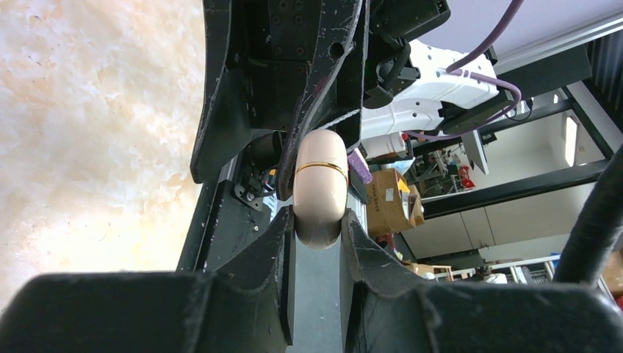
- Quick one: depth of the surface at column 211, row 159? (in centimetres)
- 17.8 cm
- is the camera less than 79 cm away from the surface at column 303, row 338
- yes
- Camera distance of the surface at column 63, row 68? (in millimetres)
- 327 mm
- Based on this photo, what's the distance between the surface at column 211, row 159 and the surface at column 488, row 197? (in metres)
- 4.638 m
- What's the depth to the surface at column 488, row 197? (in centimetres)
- 417.8 cm
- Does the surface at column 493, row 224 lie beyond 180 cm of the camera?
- yes
